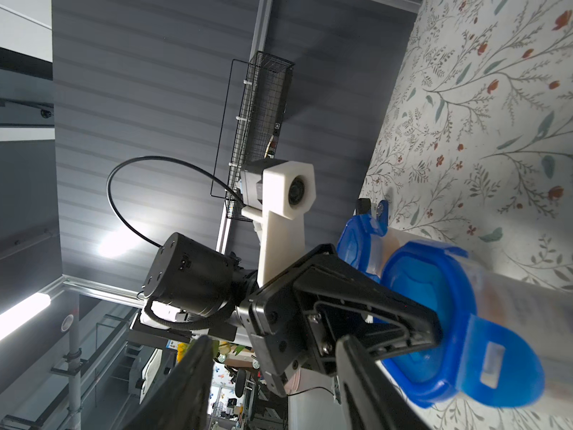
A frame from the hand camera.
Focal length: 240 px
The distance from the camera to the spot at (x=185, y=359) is 0.080 meters.
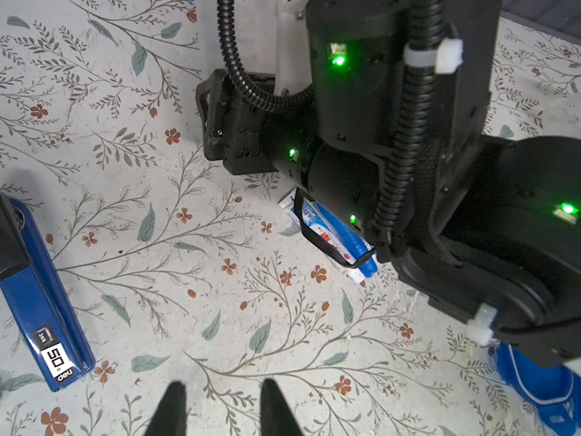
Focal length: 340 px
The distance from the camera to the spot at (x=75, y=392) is 0.239 meters.
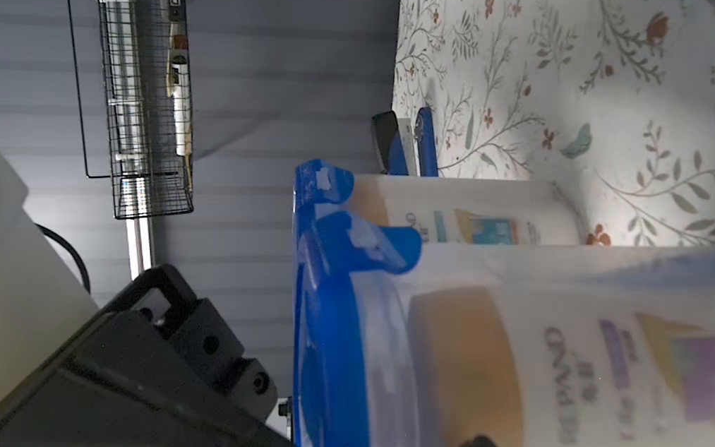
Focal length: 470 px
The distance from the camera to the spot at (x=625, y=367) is 0.116 meters.
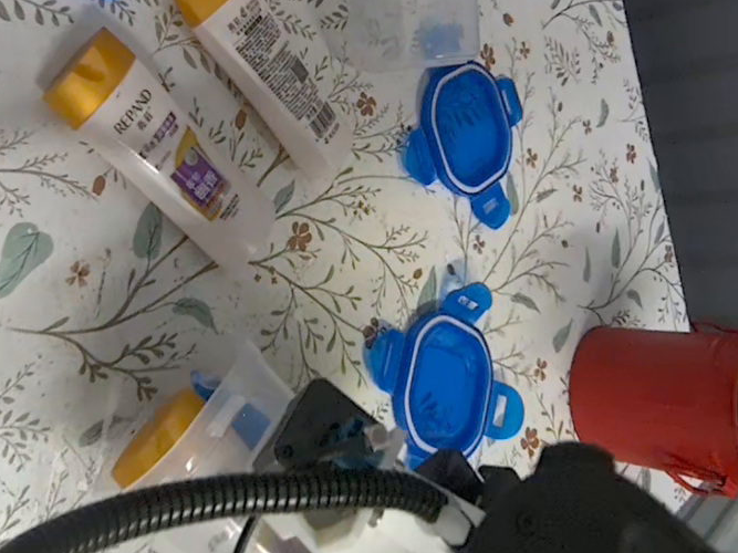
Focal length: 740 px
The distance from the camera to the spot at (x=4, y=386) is 0.293 meters.
